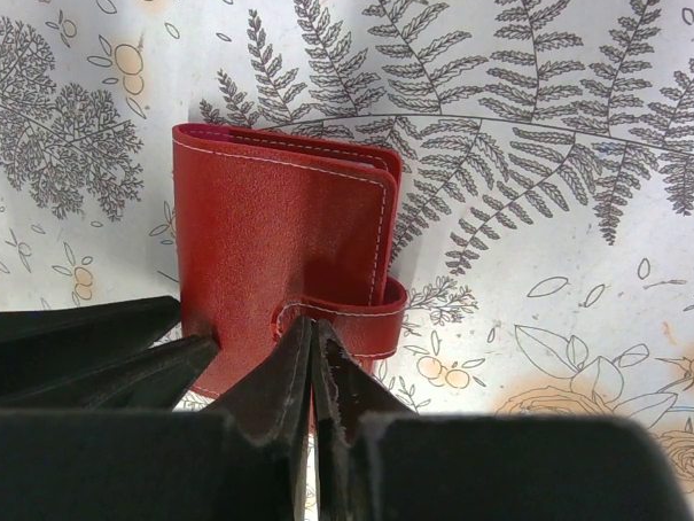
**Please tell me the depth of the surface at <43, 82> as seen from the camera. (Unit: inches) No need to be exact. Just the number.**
7

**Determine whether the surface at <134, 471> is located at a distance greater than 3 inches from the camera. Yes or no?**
no

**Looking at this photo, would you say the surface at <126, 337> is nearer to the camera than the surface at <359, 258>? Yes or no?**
no

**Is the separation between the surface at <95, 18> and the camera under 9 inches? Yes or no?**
yes

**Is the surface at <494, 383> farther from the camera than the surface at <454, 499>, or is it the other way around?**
surface at <494, 383>

